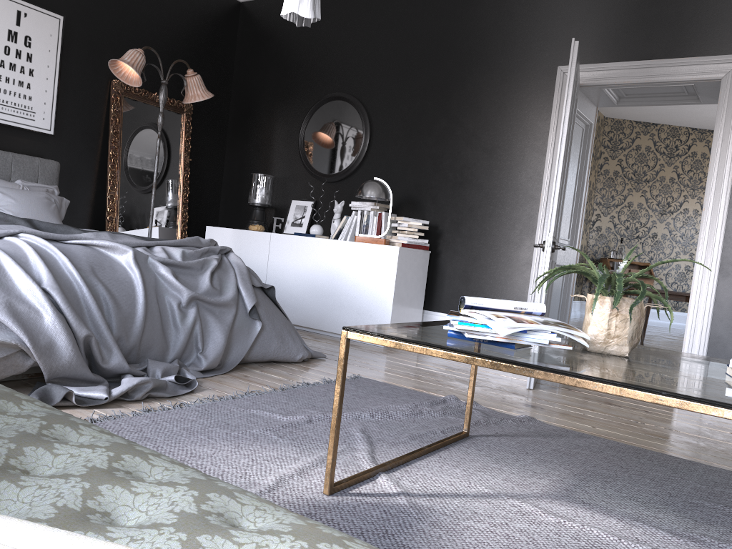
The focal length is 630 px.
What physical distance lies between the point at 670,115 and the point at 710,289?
26.9ft

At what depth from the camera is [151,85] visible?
258 inches

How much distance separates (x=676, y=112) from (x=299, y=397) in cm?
1059

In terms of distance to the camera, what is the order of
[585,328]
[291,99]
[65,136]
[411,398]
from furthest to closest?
[291,99] → [65,136] → [411,398] → [585,328]

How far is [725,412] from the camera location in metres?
1.45

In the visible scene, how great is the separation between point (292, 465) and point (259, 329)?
1.80 metres

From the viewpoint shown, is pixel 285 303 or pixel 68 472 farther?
pixel 285 303

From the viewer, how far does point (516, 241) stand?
18.0 ft

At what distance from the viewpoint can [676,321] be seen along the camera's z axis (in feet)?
40.9

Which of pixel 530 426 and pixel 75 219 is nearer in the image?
pixel 530 426

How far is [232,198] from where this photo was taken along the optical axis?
7.41m

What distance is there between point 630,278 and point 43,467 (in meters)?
1.81

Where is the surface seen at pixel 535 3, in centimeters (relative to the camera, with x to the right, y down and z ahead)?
(145, -242, 542)

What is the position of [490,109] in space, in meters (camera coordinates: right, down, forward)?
(1.10, -1.59, 5.64)

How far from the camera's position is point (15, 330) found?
2774 mm

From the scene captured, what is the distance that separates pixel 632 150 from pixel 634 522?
11512 millimetres

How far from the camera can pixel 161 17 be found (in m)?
6.55

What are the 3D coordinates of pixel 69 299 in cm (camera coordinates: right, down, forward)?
(-144, 6, 307)

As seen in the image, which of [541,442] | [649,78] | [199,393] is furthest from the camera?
[649,78]

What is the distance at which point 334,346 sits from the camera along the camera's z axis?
5260 millimetres

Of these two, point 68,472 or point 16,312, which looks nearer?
point 68,472

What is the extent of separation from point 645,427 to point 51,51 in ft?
18.4

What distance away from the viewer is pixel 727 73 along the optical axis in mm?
4612
